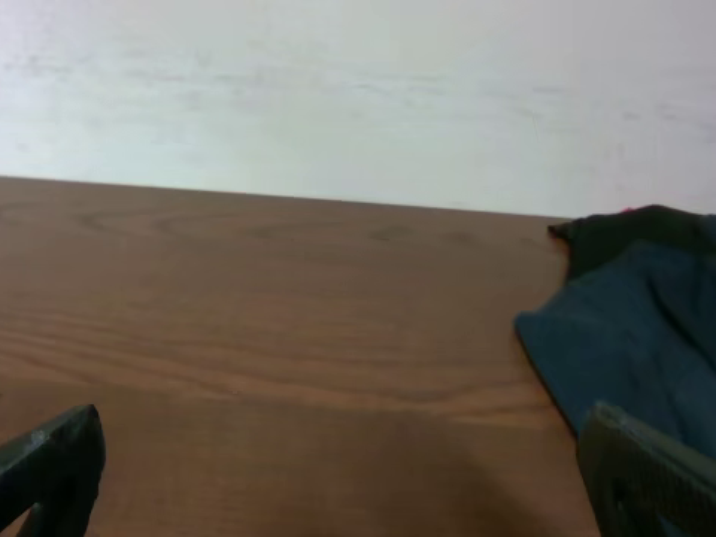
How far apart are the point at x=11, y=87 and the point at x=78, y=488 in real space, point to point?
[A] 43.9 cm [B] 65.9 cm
B
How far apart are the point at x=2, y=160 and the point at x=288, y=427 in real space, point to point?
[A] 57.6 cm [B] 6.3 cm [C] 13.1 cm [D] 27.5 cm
A
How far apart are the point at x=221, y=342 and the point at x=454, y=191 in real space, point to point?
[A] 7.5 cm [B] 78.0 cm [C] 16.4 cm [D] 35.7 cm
D
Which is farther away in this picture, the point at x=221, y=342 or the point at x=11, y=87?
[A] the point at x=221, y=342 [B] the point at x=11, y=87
B
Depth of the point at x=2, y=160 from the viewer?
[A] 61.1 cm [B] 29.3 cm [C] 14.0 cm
A
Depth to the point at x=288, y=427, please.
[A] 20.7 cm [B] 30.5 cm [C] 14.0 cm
B
